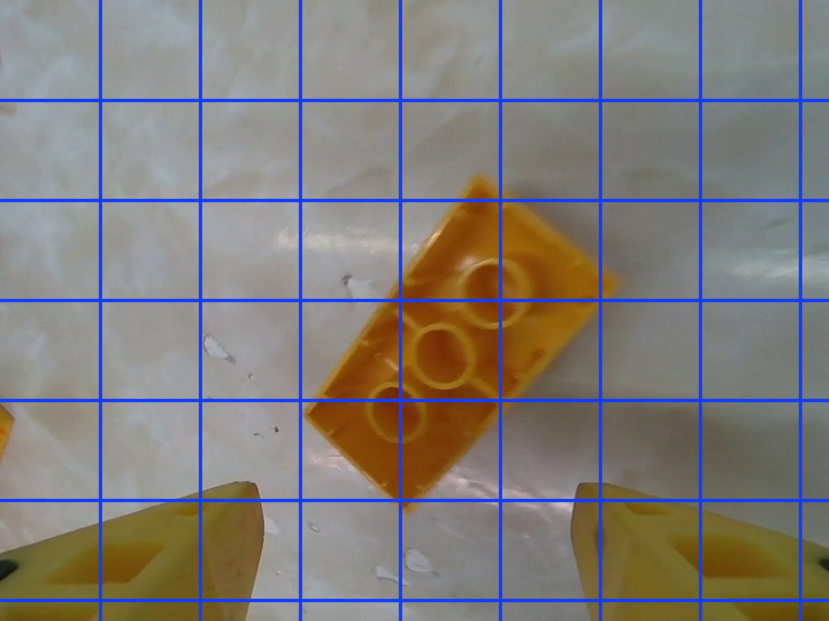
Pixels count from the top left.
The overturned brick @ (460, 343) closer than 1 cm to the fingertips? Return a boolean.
false

